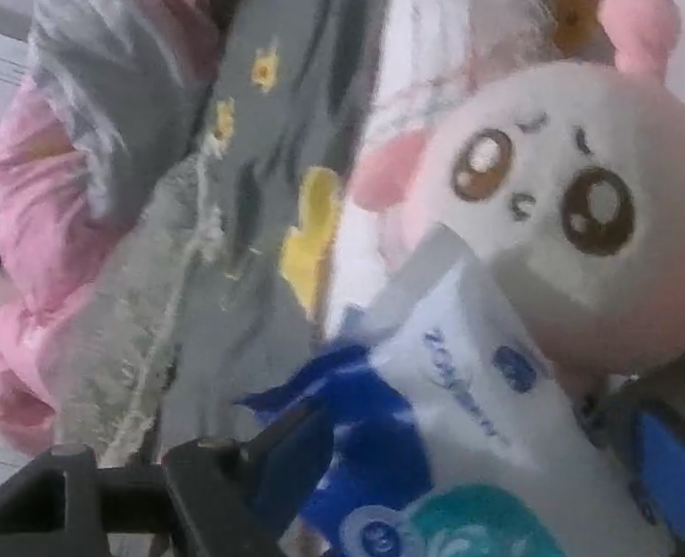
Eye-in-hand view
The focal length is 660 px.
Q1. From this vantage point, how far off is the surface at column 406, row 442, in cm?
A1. 14.5 cm

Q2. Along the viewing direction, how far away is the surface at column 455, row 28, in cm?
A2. 22.9 cm

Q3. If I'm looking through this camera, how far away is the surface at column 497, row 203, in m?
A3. 0.153 m

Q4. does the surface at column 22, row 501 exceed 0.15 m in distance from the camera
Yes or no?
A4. No

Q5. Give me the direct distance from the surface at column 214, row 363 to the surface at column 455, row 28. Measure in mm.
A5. 272 mm

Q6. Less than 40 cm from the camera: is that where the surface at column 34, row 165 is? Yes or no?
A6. No

